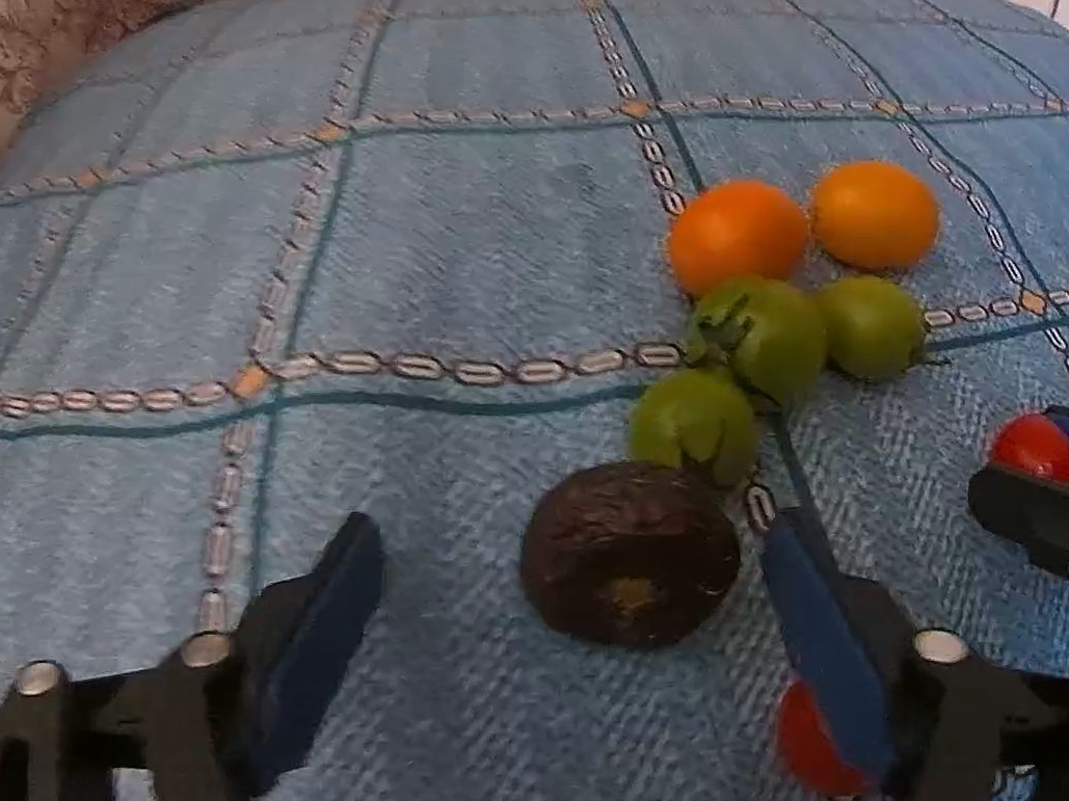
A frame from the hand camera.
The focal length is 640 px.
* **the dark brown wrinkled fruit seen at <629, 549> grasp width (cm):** 3.9
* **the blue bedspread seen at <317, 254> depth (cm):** 18.9
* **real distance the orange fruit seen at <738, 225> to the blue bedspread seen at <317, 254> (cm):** 12.7
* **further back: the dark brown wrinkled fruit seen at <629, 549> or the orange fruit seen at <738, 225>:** orange fruit
